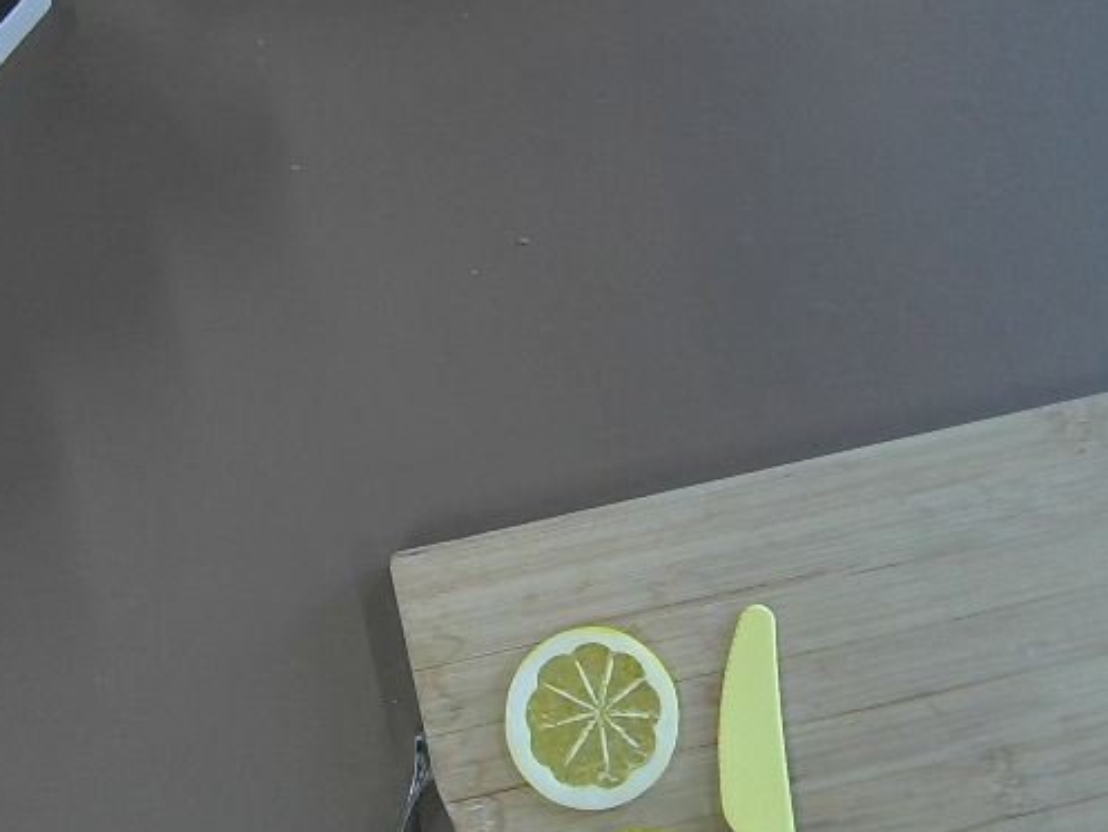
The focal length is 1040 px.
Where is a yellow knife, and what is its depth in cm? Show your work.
Position in the image: (759, 781)
Edges: (718, 789), (791, 780)
Span in the image = sqrt((791 - 718)^2 + (789 - 780)^2) = 74 px
Actual span: about 2.4 cm
Depth = focal length * actual span / span in the image = 1040 * 2.4 / 74 = 33.7 cm
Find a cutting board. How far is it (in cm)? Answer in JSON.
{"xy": [986, 556], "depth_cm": 36.2}
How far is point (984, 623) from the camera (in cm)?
35.9
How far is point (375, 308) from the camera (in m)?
0.389
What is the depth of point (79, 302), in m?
0.390
